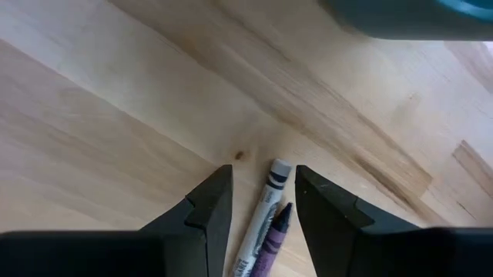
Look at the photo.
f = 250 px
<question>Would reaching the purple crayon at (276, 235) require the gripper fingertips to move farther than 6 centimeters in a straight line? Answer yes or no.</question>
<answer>no</answer>
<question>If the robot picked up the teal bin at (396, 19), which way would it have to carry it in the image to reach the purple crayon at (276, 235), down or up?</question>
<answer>down</answer>
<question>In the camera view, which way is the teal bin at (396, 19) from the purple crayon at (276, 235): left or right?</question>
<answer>right</answer>
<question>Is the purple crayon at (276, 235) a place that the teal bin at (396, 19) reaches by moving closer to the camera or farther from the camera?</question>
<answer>farther</answer>
